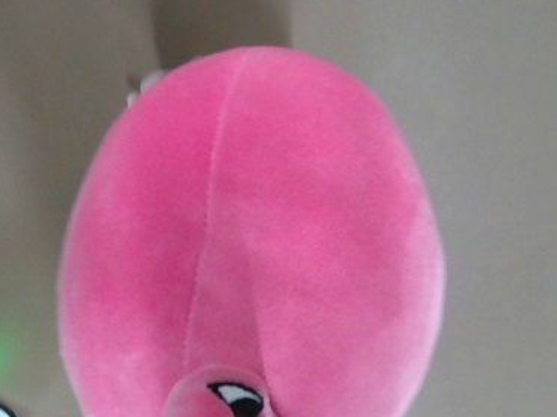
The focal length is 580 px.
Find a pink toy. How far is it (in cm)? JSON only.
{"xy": [253, 246], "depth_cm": 19.9}
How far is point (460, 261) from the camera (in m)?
0.633
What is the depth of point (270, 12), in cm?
49.2
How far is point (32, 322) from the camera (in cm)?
76.2
